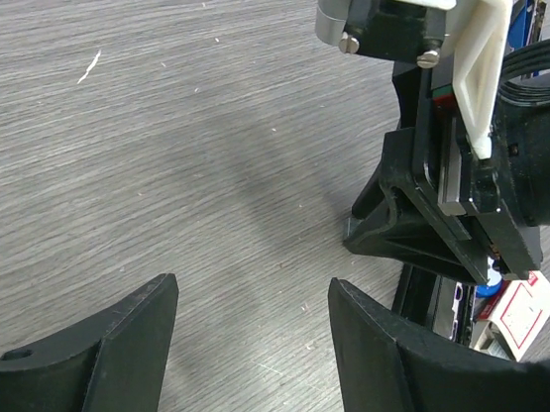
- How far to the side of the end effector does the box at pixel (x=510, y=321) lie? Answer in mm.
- right 174 mm
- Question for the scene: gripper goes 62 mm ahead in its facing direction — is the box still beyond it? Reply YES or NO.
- NO
